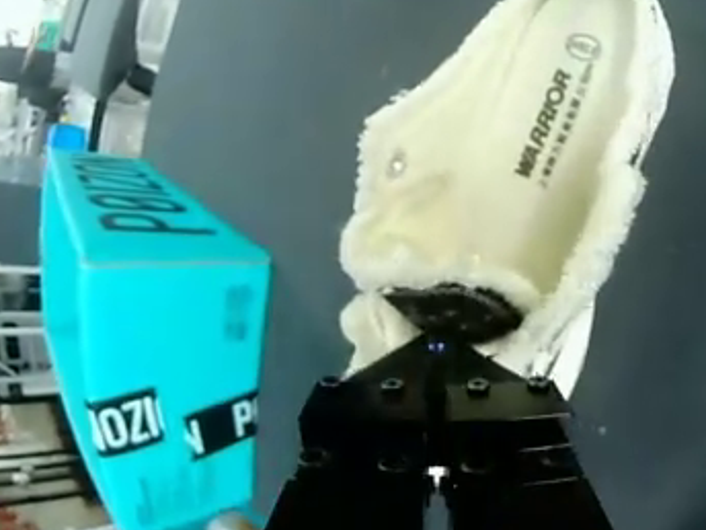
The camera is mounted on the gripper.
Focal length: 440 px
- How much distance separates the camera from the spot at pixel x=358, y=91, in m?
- about 0.277 m
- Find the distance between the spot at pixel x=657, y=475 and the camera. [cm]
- about 15.9 cm
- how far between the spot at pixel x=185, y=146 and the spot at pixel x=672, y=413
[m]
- about 0.511 m
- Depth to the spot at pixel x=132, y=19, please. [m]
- about 0.924 m
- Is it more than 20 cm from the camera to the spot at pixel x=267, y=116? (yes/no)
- yes
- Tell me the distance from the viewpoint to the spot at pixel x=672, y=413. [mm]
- about 155 mm
